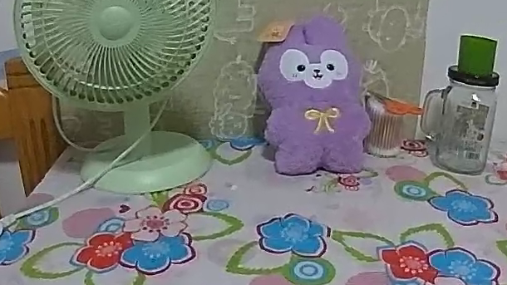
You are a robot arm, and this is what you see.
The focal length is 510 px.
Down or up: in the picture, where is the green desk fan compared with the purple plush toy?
up
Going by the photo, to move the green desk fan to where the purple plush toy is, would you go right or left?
right
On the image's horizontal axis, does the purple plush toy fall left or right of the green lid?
left
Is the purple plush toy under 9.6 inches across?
Yes.
